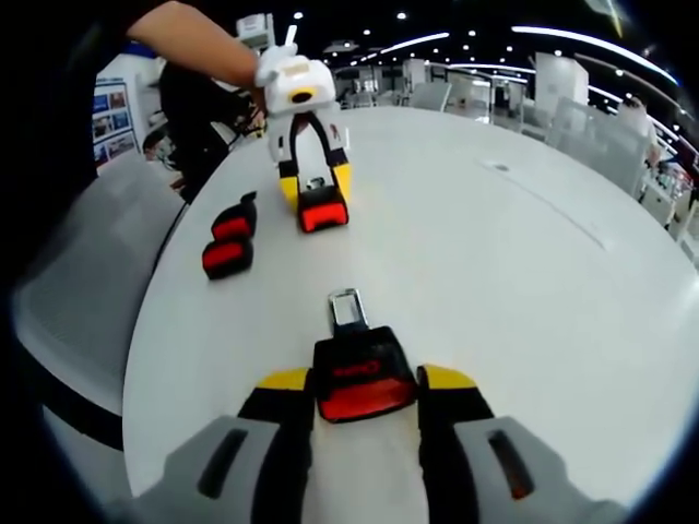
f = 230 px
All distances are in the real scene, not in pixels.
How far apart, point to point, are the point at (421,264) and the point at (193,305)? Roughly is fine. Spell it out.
Twenty-two centimetres
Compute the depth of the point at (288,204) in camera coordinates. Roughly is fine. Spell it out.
Thirty-one centimetres
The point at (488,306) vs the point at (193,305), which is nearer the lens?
The point at (488,306)
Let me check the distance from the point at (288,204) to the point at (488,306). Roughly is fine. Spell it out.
Twenty-seven centimetres
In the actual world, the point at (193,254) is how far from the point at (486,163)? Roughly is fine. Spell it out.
Fifty-two centimetres
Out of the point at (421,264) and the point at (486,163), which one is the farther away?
The point at (486,163)
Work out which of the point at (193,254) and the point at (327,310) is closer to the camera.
The point at (327,310)
